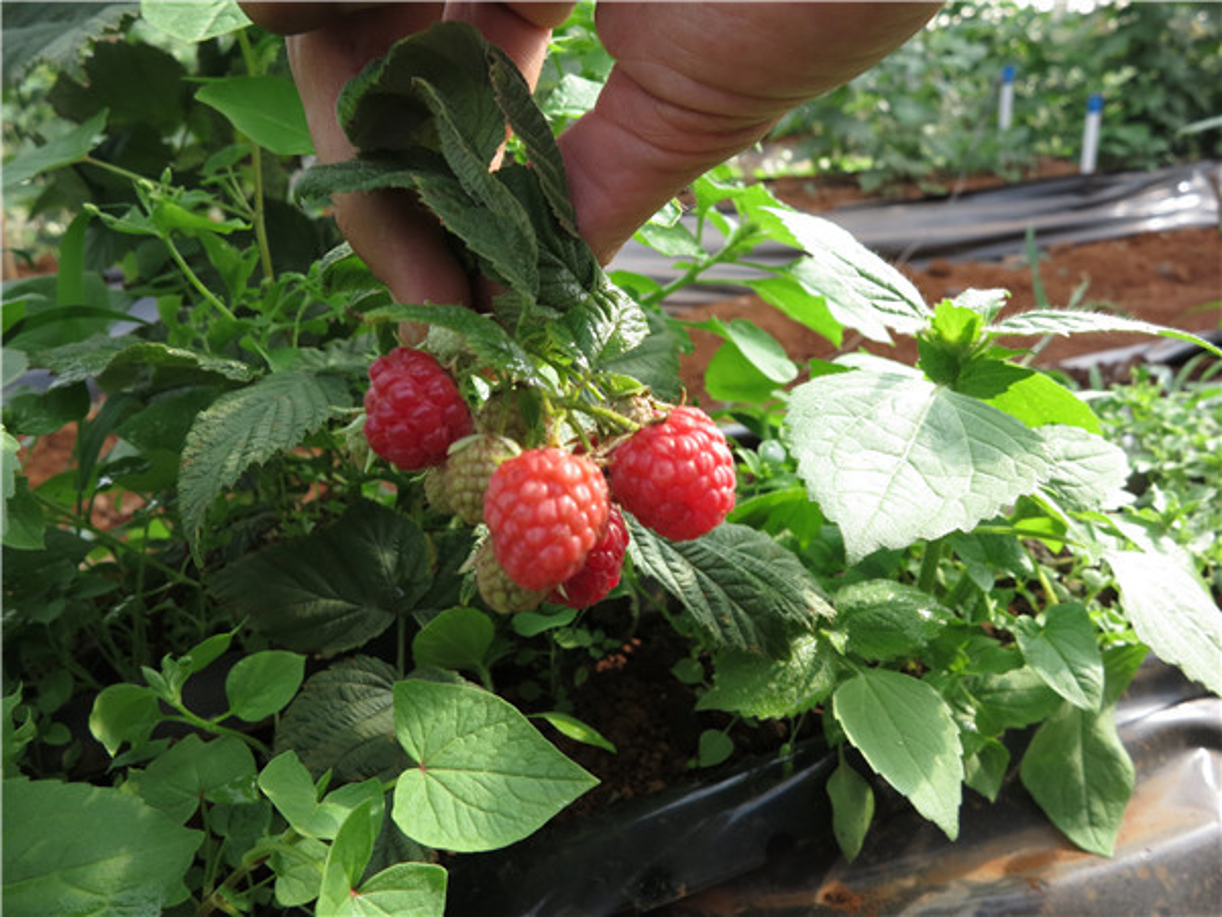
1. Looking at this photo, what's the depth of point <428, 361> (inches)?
roughly 11.1 in
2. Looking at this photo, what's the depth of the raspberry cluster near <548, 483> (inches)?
roughly 10.0 in
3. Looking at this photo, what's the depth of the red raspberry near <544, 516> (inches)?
roughly 9.9 in
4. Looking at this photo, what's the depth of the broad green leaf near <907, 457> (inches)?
roughly 12.9 in
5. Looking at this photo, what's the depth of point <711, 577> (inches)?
roughly 13.8 in
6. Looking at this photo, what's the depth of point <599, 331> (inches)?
roughly 11.4 in
